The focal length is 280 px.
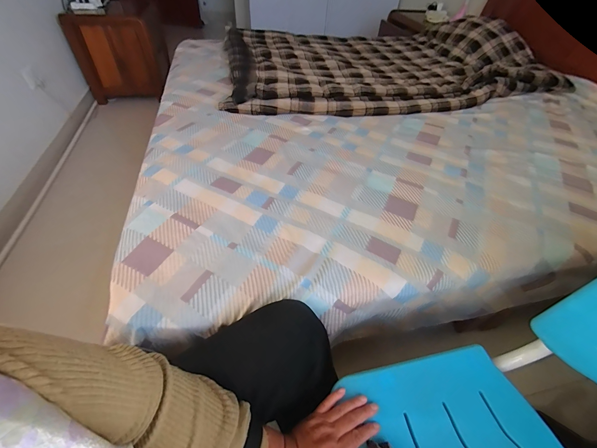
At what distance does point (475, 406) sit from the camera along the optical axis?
0.440 metres

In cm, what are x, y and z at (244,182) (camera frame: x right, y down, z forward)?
(-14.3, -10.9, 74.0)

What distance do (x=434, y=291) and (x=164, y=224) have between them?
24.00 inches

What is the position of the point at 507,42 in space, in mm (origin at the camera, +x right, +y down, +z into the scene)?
(1038, -900, 1382)

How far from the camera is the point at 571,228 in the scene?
0.674 m

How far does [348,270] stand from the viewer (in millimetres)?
565

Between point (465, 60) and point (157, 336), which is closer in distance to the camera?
point (157, 336)

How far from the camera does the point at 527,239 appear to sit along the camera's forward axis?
2.144ft

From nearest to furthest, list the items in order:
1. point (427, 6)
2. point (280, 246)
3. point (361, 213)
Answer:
point (280, 246) < point (361, 213) < point (427, 6)

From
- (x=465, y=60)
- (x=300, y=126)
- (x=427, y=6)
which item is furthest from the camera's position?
(x=427, y=6)

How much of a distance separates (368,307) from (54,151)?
162.2cm

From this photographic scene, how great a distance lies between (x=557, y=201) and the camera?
751mm

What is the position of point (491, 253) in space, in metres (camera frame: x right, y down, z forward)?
(0.436, 0.066, 0.629)

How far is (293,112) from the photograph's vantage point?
1.023 meters

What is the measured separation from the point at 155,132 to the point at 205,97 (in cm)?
28.3

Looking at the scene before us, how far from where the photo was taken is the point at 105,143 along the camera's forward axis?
5.397 feet

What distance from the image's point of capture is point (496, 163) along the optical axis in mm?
866

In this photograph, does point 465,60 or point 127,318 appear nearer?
point 127,318

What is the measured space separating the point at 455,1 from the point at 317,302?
250.9 centimetres

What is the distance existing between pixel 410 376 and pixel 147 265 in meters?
0.519

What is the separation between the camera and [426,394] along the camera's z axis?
444 mm

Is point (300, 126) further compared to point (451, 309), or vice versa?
point (300, 126)

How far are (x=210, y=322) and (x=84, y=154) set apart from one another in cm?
150.9
